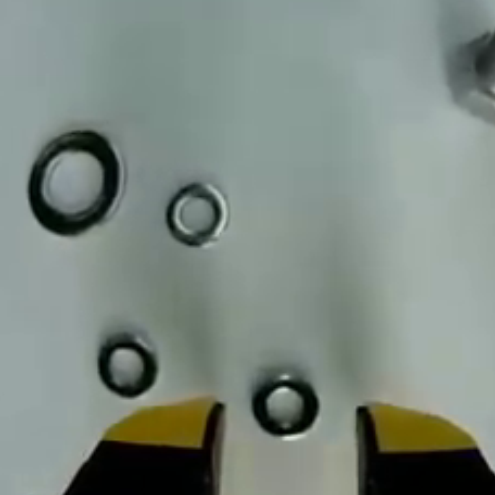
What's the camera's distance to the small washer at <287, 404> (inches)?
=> Approximately 4.9in
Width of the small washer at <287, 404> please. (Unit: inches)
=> Approximately 0.7in
